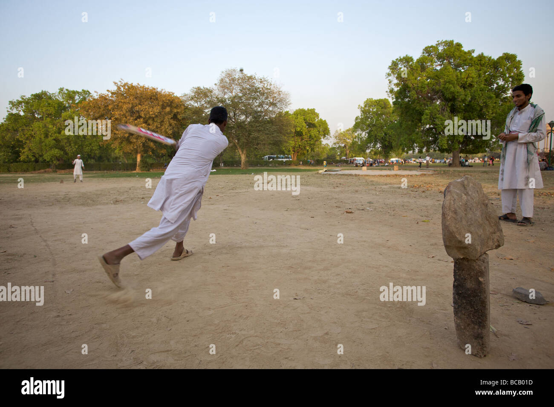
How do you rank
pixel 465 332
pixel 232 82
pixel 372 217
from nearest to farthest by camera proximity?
pixel 465 332, pixel 372 217, pixel 232 82

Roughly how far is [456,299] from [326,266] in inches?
80.3

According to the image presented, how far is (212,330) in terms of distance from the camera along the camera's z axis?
8.88 feet

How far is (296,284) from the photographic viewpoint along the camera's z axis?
373 cm

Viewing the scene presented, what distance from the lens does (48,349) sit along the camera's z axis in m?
2.43

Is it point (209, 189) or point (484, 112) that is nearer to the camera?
point (209, 189)

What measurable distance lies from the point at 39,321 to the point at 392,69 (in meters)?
41.9

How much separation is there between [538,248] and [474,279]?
3620 mm

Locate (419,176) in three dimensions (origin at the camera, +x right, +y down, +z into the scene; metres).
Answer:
(11.71, -2.26, 26.88)

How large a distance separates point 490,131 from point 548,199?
3311 centimetres

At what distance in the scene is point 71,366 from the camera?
2229 millimetres

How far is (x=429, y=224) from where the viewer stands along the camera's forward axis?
22.6ft

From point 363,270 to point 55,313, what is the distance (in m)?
3.36

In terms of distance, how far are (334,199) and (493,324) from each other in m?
8.90

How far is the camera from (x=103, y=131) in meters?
43.1

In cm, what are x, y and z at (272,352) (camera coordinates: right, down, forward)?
(-4, 109, 238)

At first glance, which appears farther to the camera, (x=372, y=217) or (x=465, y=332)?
(x=372, y=217)

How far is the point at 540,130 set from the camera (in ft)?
20.7

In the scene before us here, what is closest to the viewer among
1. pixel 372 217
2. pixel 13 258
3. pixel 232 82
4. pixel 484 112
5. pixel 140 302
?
pixel 140 302

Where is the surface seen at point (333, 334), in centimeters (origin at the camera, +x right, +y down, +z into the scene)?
(45, 106, 262)

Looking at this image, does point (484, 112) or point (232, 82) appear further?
point (232, 82)

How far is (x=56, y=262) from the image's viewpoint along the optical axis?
4582mm

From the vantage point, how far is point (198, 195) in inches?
169
